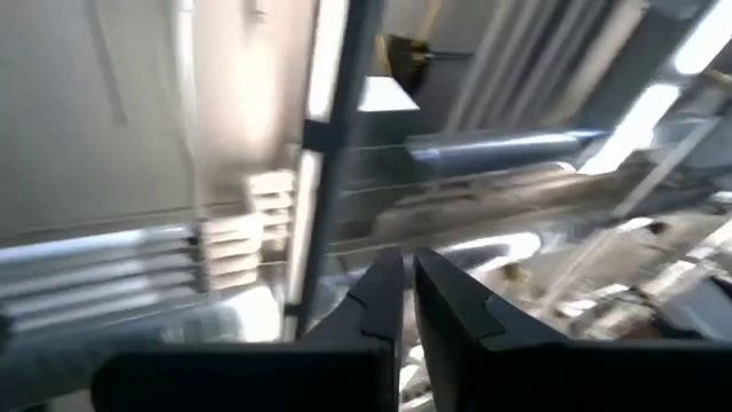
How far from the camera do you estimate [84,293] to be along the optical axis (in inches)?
76.14

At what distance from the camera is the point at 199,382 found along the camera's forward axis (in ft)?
0.111

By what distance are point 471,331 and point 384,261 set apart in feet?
0.115

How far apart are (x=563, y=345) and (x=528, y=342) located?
0.77 inches

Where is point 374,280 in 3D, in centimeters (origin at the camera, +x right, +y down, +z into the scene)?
(0.2, 1.7, 8.0)

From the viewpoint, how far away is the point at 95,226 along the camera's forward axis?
176.1 centimetres

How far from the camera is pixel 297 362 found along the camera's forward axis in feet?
0.109

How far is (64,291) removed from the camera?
190.0 cm

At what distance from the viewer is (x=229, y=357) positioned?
0.110ft

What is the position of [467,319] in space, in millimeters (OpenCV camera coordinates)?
(18, 20, 64)

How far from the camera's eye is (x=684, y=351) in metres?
0.034

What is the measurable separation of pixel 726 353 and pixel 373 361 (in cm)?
3.3

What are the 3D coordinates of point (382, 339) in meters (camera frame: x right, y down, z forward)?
(0.003, 0.021, 0.057)

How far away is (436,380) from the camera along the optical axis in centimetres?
8.3

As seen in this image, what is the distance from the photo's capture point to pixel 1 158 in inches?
56.48

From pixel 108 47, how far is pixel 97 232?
930mm

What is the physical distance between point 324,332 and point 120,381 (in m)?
0.031
